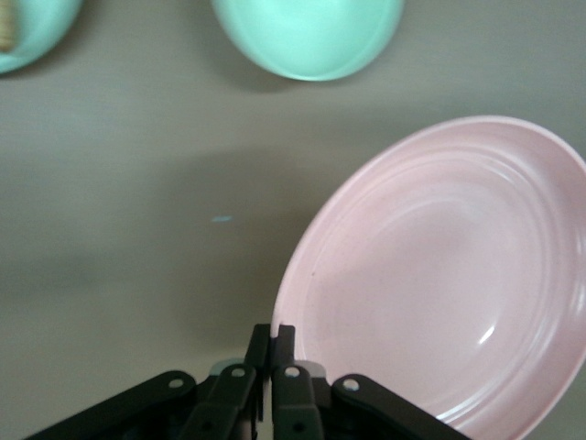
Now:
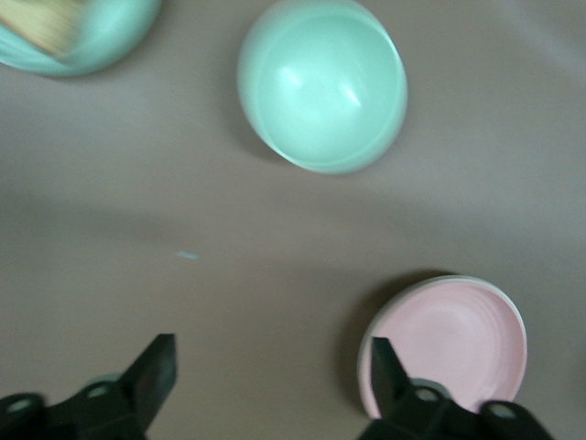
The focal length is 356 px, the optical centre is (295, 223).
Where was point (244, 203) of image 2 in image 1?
[260, 145]
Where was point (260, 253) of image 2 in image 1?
[293, 192]
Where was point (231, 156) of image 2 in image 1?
[230, 99]
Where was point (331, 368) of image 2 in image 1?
hidden
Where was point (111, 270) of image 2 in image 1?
[153, 259]
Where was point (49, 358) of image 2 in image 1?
[129, 360]
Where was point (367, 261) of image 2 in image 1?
hidden
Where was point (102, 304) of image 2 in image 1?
[157, 295]
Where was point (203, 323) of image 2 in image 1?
[261, 280]
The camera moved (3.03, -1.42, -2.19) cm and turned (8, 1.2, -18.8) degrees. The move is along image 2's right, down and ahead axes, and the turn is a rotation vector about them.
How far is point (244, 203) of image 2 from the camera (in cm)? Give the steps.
Match in image 1: (260, 145)
Lens distortion: small
Corrected for the turn = (260, 145) rotated by (-8, -1.2, 18.8) degrees = (272, 187)
Shift in x = 272 - 244 = 28 px
Pixels from centre = 272 - 295 = -23 px
Depth = (focal length · move right - pixels from centre · move ahead) / shift = (356 · 3.03 - (-23) · (-2.19)) / 28 = (1078.68 - 50.37) / 28 = 1028.31 / 28 = 36.7 cm
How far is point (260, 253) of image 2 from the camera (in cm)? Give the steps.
Match in image 1: (293, 192)
Lens distortion: small
Corrected for the turn = (293, 192) rotated by (-8, -1.2, 18.8) degrees = (288, 241)
Shift in x = 288 - 260 = 28 px
Pixels from centre = 288 - 295 = -7 px
Depth = (focal length · move right - pixels from centre · move ahead) / shift = (356 · 3.03 - (-7) · (-2.19)) / 28 = (1078.68 - 15.33) / 28 = 1063.35 / 28 = 38.0 cm
